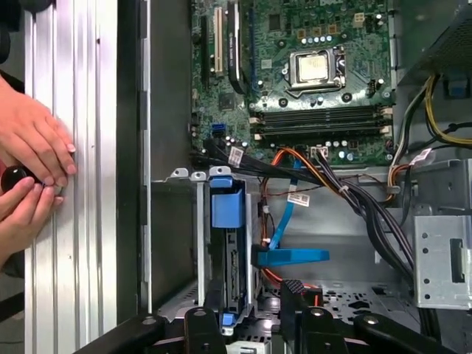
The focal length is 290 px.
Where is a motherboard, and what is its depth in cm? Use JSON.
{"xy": [290, 73], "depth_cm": 36.0}
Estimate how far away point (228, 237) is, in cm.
23.5
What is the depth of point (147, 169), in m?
0.235
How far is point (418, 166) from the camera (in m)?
0.261
